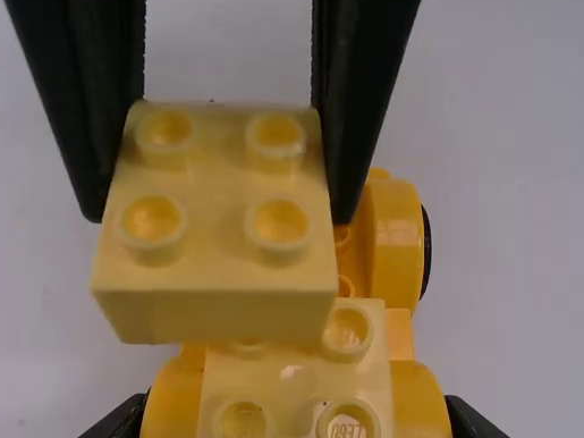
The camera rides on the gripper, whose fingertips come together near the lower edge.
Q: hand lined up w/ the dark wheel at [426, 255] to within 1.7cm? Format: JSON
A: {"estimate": false}
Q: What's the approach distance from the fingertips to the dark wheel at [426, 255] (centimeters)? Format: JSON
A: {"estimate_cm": 2.3}
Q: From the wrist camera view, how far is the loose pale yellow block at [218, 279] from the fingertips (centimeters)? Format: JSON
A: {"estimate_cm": 4.9}
